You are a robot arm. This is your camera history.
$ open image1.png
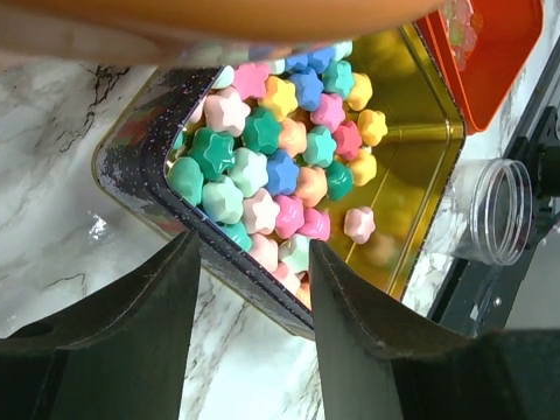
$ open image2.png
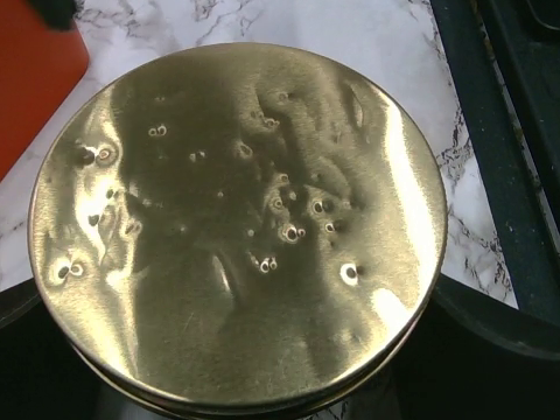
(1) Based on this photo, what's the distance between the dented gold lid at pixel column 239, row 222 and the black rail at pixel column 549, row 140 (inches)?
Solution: 6.2
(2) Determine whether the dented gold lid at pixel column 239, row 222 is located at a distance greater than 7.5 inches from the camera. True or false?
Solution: False
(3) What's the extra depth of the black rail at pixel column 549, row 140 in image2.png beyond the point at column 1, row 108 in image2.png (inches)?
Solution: 1.1
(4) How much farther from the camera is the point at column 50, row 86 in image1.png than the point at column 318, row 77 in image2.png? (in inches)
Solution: 2.8
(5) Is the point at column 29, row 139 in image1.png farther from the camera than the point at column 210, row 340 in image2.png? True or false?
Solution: True
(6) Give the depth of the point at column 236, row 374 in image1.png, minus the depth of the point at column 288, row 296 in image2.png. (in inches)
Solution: 6.7
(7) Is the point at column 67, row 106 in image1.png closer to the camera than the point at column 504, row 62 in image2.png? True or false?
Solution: True
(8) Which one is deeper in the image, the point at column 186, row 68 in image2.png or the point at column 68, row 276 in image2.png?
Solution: point at column 186, row 68 in image2.png
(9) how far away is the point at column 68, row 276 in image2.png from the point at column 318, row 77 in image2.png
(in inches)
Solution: 2.6
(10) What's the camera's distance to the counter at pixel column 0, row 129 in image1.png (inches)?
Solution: 6.4
